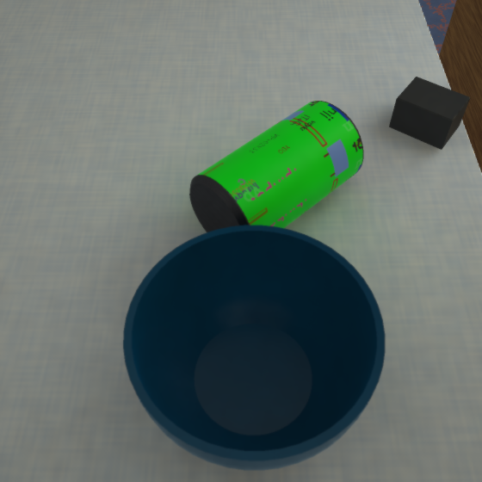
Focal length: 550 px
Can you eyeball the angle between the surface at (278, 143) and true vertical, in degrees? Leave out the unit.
88
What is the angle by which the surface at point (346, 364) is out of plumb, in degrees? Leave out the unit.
29
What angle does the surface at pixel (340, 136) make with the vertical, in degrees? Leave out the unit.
53
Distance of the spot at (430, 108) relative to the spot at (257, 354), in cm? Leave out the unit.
25.4
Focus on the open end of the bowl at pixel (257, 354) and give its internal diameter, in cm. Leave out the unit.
12.8
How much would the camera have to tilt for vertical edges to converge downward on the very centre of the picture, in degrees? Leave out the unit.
37
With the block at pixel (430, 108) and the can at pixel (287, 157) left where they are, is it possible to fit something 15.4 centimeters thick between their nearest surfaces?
No.
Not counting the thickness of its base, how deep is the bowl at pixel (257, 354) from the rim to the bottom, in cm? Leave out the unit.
6.4
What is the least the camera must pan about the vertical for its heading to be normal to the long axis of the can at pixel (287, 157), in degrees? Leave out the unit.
43
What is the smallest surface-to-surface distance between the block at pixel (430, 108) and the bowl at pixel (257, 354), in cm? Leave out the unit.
19.6
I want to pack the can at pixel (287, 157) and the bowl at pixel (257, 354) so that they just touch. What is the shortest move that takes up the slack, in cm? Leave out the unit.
1.8
